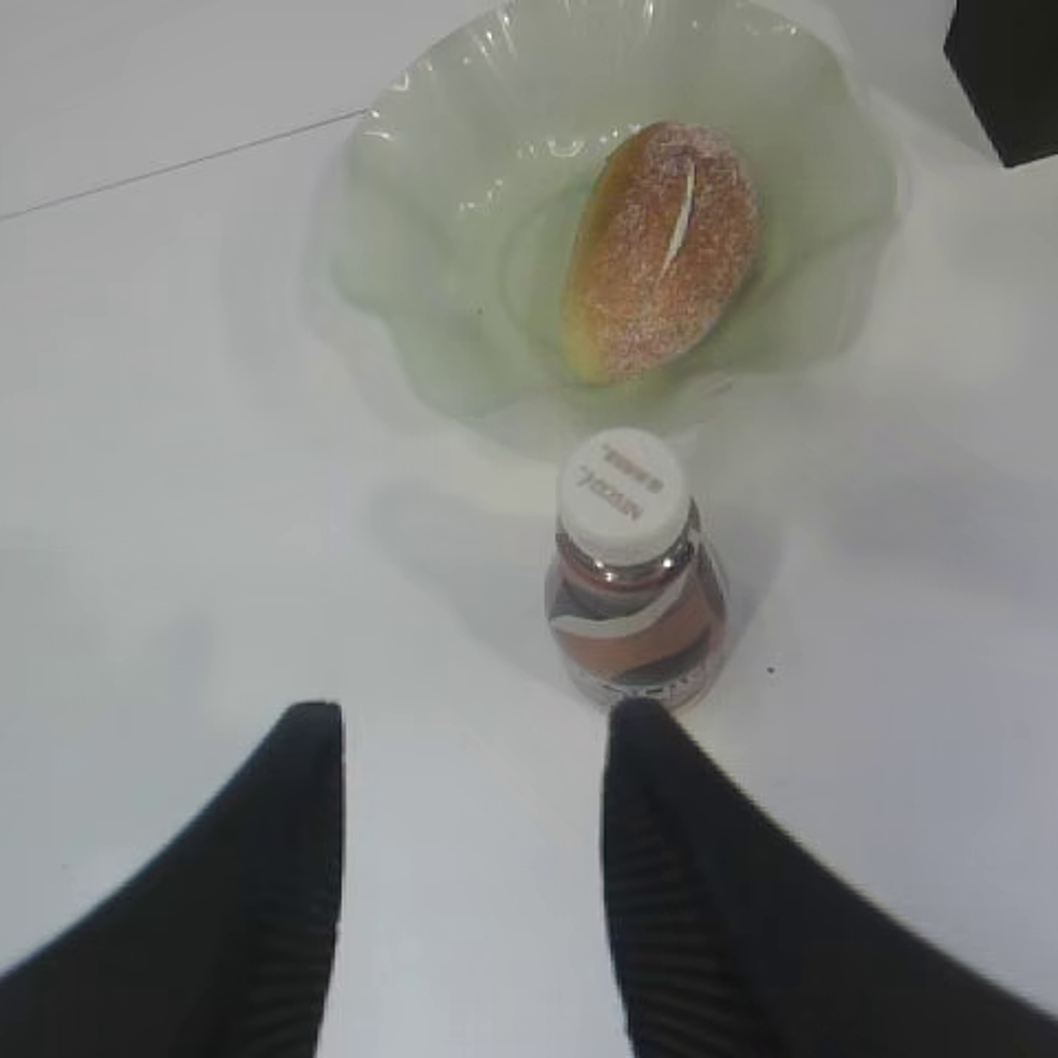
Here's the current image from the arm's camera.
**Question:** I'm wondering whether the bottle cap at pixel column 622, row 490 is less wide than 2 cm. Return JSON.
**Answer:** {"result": false}

